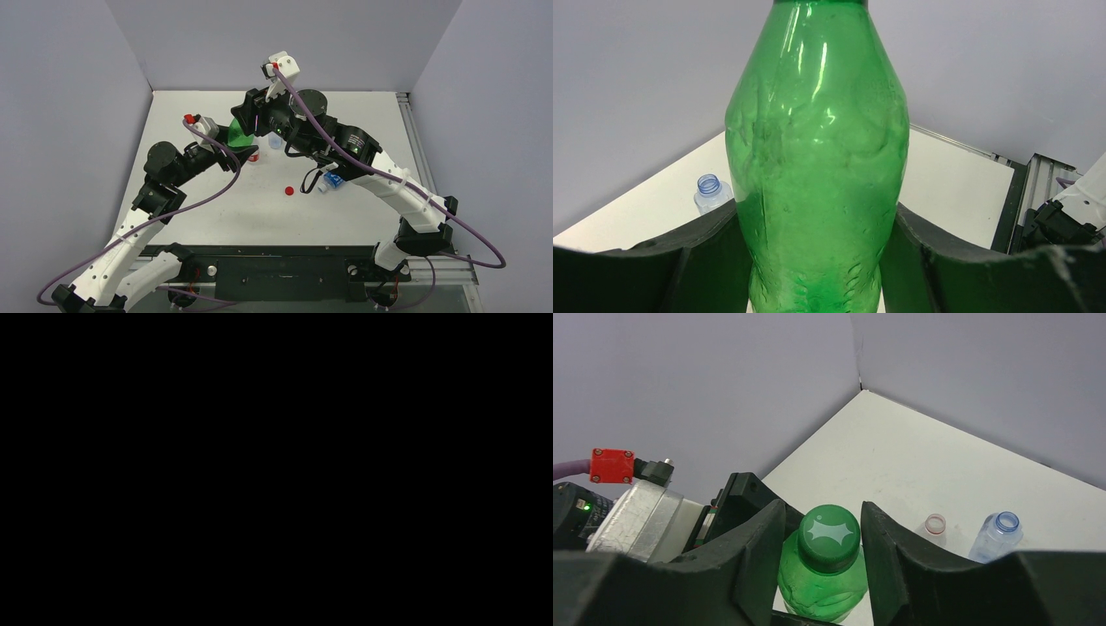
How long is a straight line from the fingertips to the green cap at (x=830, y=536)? 0.020 m.
